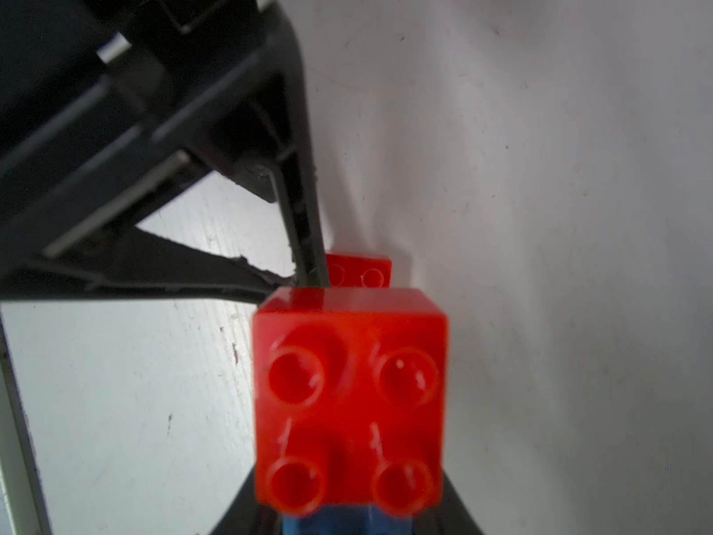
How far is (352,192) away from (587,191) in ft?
0.37

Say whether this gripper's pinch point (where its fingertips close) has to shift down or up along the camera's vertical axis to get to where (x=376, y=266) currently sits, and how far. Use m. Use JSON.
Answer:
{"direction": "up", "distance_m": 0.051}

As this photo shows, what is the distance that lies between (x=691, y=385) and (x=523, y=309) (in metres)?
0.08

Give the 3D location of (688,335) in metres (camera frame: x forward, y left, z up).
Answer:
(0.150, -0.156, -0.030)

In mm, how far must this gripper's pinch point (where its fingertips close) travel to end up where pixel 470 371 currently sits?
80

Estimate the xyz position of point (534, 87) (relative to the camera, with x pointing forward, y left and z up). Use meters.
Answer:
(0.150, -0.086, 0.081)

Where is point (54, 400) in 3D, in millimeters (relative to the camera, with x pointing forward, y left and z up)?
(149, 160, -66)

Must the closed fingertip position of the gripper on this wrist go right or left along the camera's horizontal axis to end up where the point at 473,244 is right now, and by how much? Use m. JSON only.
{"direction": "right", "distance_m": 0.061}

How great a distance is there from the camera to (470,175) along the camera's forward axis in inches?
5.86

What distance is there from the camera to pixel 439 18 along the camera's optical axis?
14.9cm

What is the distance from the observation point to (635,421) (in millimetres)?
149

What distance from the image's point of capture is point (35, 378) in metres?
0.15

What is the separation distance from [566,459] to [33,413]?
0.27m

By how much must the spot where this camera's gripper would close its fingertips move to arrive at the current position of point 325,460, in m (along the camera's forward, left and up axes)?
(-0.038, 0.001, 0.016)

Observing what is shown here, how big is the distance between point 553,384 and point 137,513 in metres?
0.22

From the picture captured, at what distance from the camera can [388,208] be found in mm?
149

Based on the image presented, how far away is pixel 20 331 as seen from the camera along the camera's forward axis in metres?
0.15

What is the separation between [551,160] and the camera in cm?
15.0

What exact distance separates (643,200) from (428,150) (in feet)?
0.34

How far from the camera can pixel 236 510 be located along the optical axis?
0.193 ft

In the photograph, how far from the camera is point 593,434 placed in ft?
0.49

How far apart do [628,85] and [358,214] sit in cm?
14.2
